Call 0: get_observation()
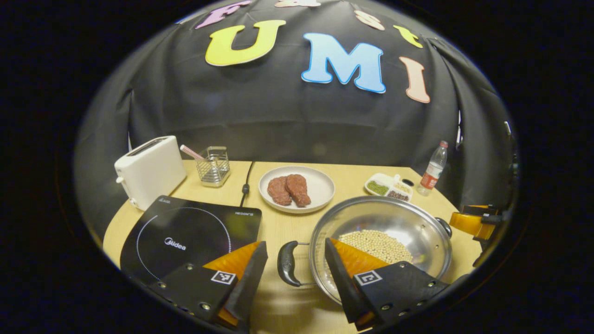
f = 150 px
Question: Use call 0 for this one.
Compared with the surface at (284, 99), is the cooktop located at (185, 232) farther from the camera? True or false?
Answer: False.

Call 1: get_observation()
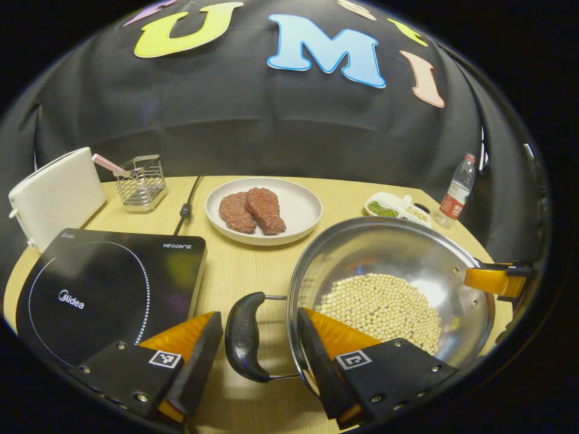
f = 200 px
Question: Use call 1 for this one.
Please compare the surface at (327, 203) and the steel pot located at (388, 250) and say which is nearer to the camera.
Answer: The steel pot located at (388, 250).

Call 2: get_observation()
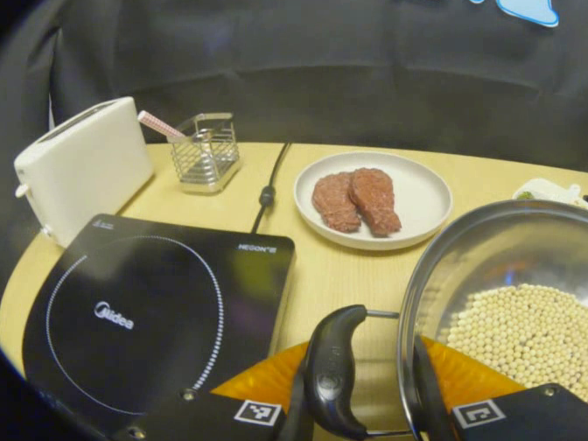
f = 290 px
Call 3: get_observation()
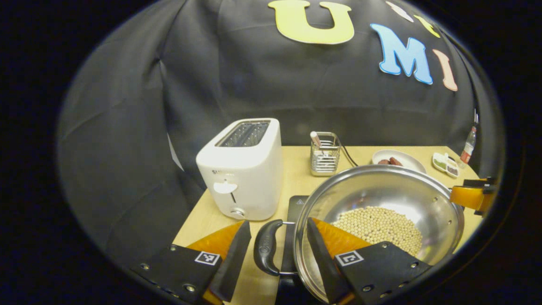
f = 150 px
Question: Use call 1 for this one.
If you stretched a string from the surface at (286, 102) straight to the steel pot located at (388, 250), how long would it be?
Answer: 480 millimeters.

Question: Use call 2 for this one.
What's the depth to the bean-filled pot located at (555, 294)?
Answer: 169 millimeters.

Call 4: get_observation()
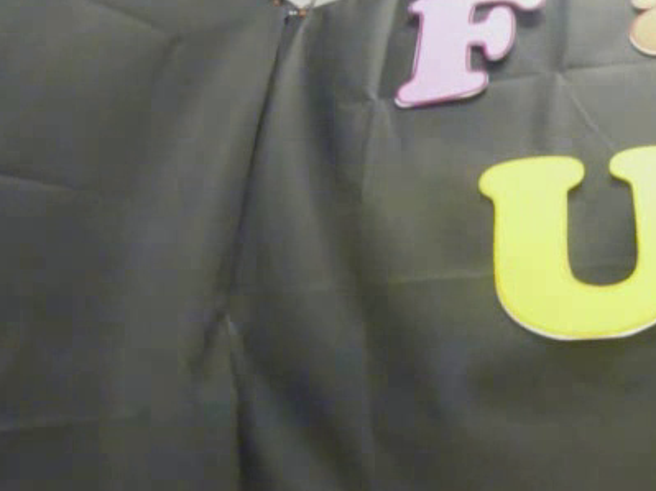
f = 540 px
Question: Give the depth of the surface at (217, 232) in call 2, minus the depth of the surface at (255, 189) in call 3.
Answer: 39 millimeters.

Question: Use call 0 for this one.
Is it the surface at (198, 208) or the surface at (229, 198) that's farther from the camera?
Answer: The surface at (229, 198).

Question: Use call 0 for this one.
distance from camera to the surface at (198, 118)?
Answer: 505 millimeters.

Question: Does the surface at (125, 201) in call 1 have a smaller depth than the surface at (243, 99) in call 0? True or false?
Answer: True.

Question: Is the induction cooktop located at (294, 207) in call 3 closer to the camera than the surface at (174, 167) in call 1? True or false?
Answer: True.

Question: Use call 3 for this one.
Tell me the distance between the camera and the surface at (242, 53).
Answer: 445 millimeters.

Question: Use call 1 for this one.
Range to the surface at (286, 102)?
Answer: 450 millimeters.

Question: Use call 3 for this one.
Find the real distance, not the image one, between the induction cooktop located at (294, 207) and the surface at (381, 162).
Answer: 374 millimeters.

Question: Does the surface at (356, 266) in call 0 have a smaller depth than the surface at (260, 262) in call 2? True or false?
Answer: True.

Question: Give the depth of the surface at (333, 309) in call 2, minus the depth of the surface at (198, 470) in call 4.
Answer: -608 millimeters.

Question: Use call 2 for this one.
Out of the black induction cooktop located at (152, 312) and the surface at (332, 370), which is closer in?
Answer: The surface at (332, 370).

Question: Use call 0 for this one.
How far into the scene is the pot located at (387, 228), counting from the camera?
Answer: 274 millimeters.

